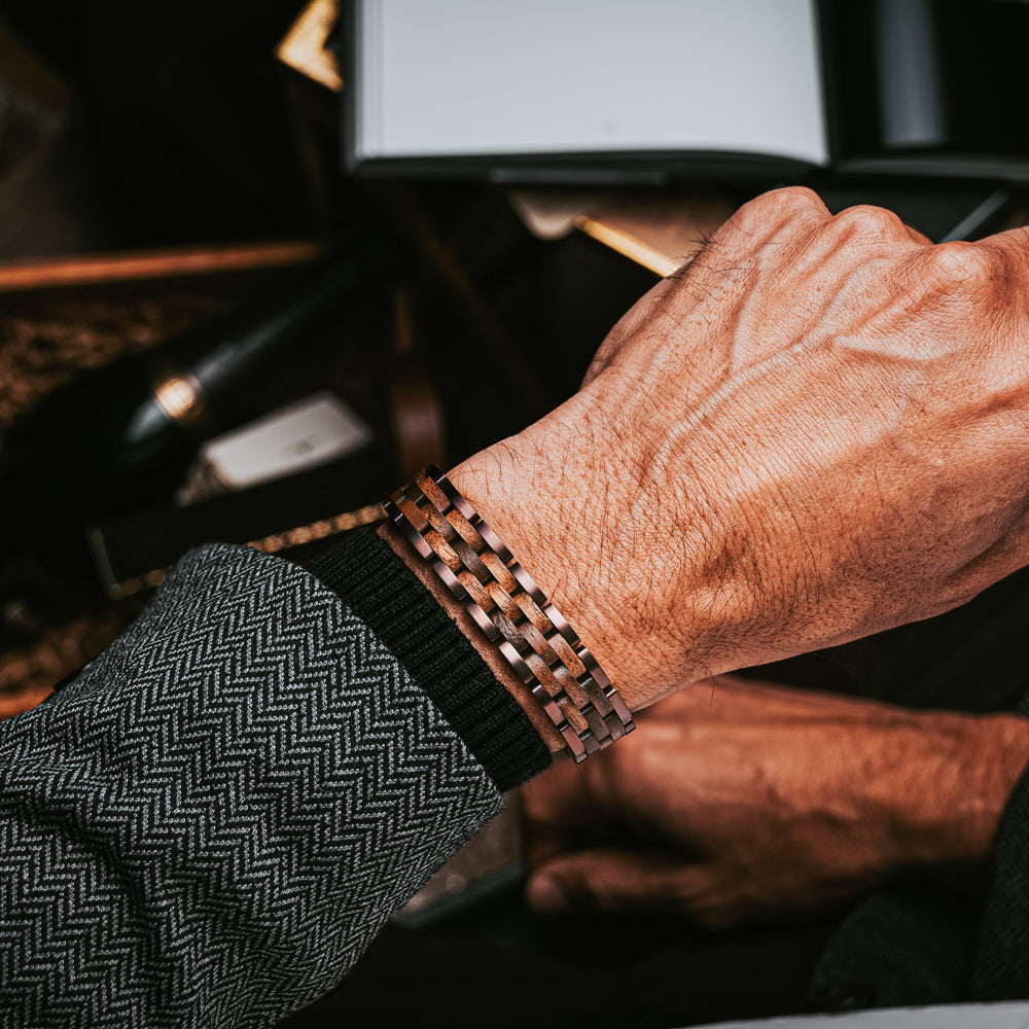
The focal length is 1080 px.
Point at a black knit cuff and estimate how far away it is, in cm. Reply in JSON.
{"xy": [433, 655], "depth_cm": 21.2}
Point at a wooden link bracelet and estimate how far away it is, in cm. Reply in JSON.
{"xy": [510, 611], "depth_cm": 21.9}
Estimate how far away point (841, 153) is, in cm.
30.8
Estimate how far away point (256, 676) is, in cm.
20.5
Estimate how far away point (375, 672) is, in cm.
20.6
